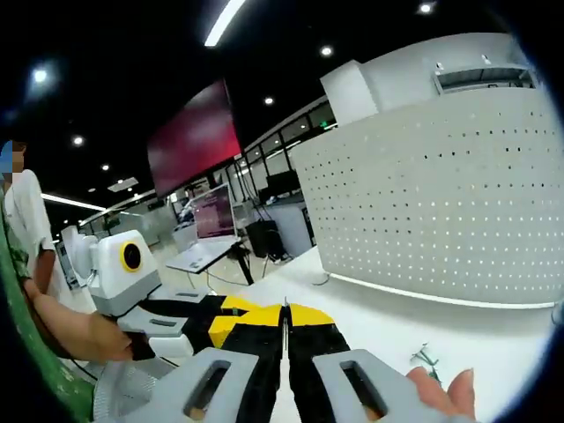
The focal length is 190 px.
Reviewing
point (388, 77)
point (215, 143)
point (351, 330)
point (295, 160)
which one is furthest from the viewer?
point (388, 77)

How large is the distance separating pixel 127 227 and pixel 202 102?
5.705m

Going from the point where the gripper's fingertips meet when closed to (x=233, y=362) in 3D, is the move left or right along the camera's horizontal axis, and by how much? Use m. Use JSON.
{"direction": "left", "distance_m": 0.029}

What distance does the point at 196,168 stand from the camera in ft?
2.204

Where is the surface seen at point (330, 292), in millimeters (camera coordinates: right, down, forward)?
(117, 191, 441)

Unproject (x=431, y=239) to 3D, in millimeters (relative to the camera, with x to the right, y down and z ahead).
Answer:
(258, 38, 253)

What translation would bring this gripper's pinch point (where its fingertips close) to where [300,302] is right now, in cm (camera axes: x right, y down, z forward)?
(2.7, 16.0, 31.0)

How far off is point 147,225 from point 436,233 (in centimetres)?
604.8

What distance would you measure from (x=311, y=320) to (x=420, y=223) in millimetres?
291

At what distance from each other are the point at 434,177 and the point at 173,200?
5681 mm

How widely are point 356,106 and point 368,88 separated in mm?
341

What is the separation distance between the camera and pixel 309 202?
48.0cm

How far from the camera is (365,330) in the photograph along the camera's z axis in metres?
0.283

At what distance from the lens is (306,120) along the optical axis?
149.64 inches

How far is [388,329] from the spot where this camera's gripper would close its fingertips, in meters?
0.269

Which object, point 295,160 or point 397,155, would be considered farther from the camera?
point 295,160

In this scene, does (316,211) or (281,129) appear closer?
(316,211)

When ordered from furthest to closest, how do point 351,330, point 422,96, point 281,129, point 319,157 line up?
1. point 281,129
2. point 422,96
3. point 319,157
4. point 351,330

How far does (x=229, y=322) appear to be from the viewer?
11.0cm

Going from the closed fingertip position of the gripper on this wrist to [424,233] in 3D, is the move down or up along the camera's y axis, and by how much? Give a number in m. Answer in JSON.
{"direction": "up", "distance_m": 0.028}

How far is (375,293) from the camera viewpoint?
370 millimetres

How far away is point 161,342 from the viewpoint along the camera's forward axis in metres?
0.086

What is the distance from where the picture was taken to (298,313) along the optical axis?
91mm

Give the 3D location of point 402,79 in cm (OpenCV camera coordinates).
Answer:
(162.5, -191.5, 165.0)

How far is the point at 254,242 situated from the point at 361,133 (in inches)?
106.84

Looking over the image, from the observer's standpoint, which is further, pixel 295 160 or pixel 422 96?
pixel 422 96

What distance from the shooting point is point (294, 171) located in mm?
3080
